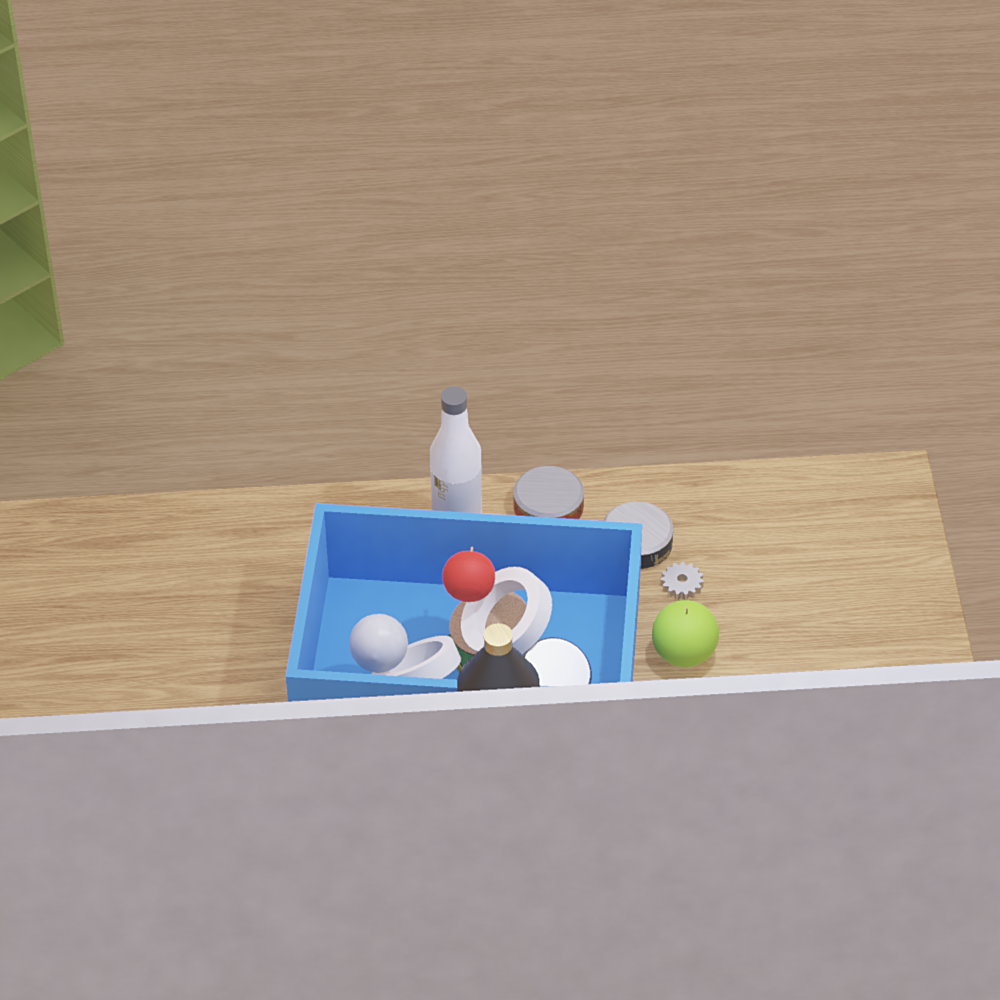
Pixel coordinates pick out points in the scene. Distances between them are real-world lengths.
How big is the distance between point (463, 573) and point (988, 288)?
2074 mm

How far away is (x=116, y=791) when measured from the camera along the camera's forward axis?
9.494 ft

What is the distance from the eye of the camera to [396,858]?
300.3 centimetres

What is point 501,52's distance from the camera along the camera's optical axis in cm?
575.3

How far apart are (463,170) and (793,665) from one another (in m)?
2.149

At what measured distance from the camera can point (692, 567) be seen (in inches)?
144.02

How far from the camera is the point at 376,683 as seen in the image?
11.170ft

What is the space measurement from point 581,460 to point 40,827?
222.9 centimetres

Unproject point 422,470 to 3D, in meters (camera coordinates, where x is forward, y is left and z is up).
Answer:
(5.036, 0.126, 0.048)

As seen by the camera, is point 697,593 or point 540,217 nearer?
point 697,593

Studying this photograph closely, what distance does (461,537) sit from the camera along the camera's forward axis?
3589 mm

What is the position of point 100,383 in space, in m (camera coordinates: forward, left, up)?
(5.175, 0.670, 0.195)

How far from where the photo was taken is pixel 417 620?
361.7cm

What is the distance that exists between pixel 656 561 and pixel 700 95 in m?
2.170

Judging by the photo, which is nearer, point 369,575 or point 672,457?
point 369,575

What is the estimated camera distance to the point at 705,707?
2.862m

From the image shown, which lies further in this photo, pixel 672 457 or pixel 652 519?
pixel 672 457
